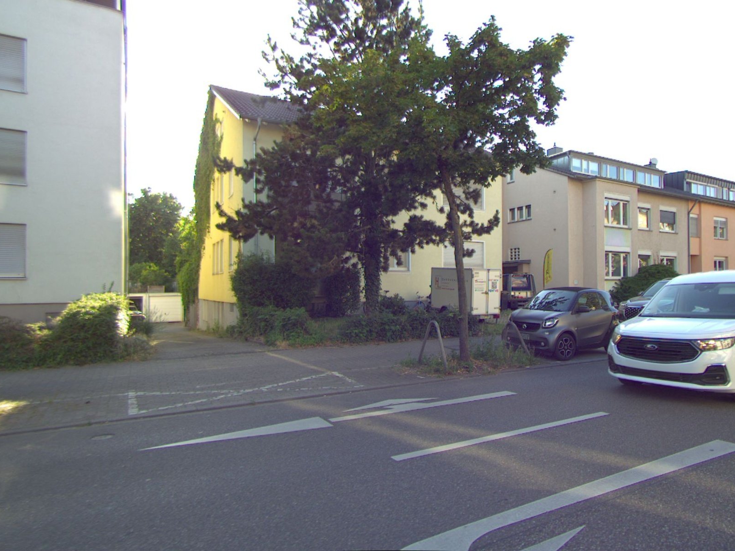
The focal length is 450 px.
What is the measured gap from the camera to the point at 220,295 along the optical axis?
21.7 metres

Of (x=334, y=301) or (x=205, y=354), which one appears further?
(x=334, y=301)

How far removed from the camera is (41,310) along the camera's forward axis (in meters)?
15.1

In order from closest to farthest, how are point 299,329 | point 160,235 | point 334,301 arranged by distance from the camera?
point 299,329 < point 334,301 < point 160,235

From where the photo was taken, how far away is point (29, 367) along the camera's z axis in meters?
8.38

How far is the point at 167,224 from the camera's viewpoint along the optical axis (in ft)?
216

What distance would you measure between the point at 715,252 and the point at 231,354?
129 ft

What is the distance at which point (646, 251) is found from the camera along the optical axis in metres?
30.1

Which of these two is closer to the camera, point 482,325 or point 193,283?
point 482,325

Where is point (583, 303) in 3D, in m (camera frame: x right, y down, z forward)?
(4.86, 0.60, 9.89)

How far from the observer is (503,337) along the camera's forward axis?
1027 centimetres

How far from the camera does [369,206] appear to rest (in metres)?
14.3

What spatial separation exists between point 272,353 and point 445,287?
8.35 meters

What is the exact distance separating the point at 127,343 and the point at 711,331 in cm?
1035

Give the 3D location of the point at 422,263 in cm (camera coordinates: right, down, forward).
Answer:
(268, -54, 2170)

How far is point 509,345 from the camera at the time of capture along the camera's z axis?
10.2m

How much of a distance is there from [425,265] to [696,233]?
2510 centimetres

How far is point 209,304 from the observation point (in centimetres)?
2501

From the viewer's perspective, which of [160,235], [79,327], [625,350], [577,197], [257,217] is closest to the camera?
[625,350]

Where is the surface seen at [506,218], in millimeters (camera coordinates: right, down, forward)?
(9624, -3796, 30734)

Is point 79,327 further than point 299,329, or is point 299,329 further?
point 299,329

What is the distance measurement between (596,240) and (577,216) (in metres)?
1.84

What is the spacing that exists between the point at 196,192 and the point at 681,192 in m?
32.7
